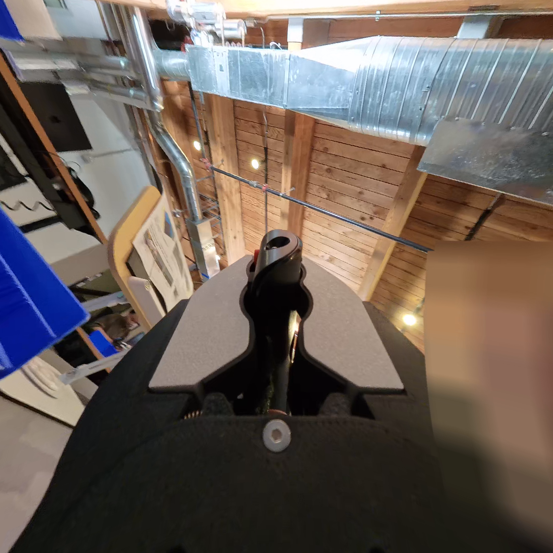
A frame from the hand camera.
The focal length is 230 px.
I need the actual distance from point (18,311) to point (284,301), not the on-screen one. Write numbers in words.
Twenty-two centimetres.
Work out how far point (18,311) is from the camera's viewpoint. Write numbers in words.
Eighteen centimetres.
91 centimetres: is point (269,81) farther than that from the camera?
Yes.
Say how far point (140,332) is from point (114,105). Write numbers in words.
Three hundred fifty-seven centimetres.
